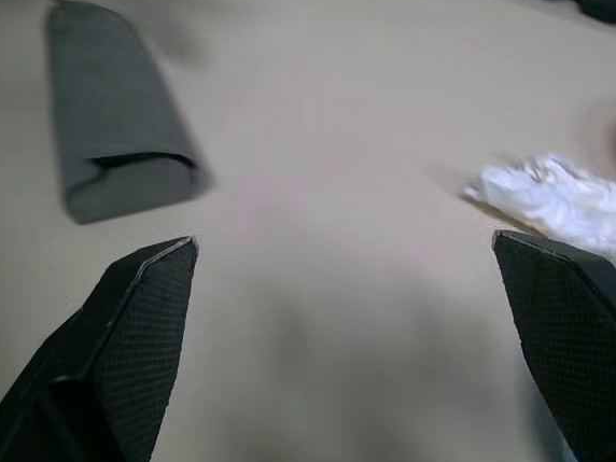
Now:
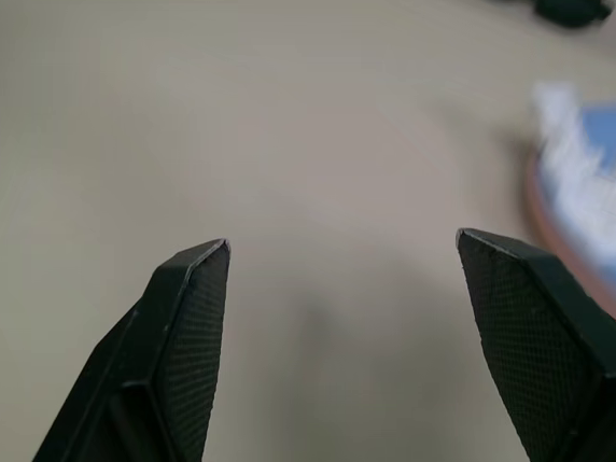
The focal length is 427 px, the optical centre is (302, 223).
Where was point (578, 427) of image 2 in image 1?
on the gripper
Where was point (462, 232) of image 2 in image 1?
on the gripper
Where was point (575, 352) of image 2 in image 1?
on the gripper
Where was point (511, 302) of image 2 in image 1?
on the gripper
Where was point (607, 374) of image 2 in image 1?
on the gripper
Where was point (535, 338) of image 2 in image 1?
on the gripper
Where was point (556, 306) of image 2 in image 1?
on the gripper
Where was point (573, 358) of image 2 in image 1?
on the gripper
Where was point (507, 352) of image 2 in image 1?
on the gripper
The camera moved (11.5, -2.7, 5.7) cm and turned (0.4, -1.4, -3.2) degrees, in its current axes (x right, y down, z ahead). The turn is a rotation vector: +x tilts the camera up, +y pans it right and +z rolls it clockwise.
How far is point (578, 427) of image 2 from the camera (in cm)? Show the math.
Match in image 1: it moves with the camera, so can't triangulate
Depth ≈ 5.9 cm
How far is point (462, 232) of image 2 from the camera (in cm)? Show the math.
Match in image 1: it moves with the camera, so can't triangulate
Depth ≈ 10.0 cm
